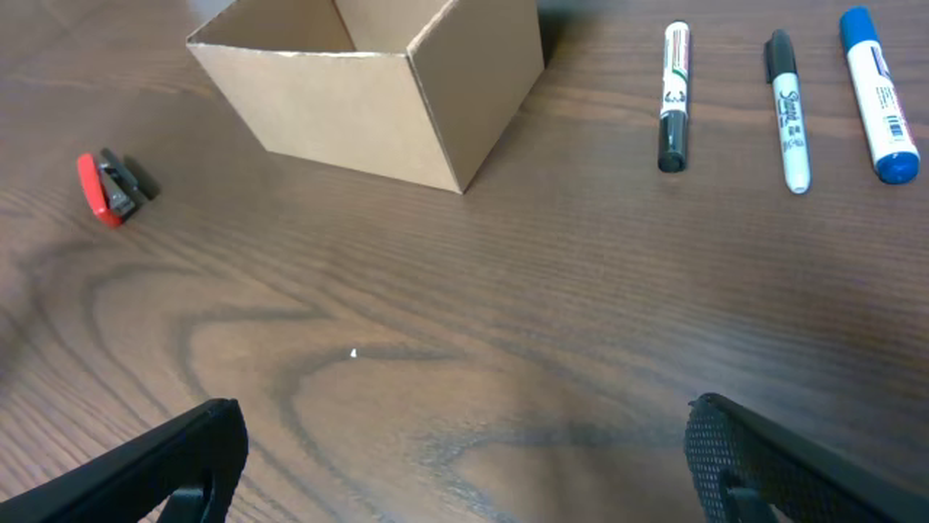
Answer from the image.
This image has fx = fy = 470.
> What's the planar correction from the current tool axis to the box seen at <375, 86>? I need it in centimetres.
Move the gripper 5 centimetres left and 5 centimetres up.
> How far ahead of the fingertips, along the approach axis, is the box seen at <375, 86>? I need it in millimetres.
192 millimetres more.
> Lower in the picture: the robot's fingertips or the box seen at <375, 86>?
In the picture, the robot's fingertips appear lower than the box seen at <375, 86>.
